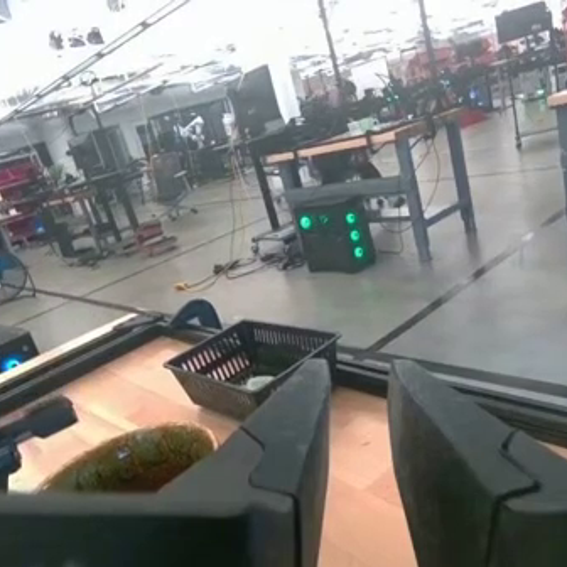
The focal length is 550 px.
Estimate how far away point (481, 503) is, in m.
0.065
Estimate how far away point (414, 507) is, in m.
0.093
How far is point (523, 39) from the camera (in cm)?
350.8
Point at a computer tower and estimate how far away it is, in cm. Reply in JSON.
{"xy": [329, 220], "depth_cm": 383.6}
